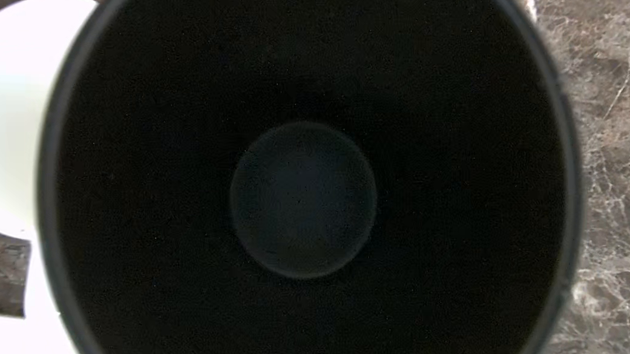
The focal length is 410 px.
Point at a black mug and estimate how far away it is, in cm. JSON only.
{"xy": [310, 176], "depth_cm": 15.9}
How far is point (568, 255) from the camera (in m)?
0.066
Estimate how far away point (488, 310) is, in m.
0.080
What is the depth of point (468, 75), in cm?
8.6
